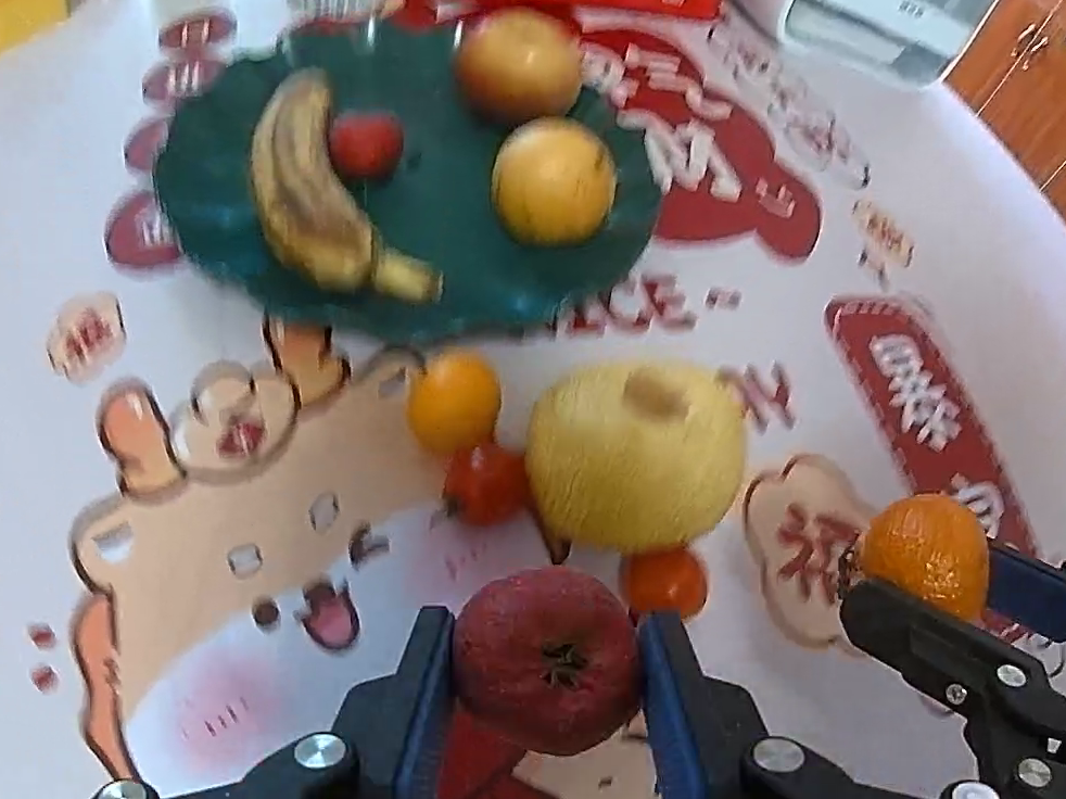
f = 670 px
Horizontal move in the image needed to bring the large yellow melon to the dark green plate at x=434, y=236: left.
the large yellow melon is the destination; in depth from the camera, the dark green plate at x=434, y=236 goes closer
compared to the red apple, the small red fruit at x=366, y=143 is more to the left in this shot.
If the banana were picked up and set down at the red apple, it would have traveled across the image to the right.
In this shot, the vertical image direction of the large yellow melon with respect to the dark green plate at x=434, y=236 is down.
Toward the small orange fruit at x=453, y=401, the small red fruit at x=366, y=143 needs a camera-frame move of 47 millimetres right, 120 millimetres down and 42 millimetres back.
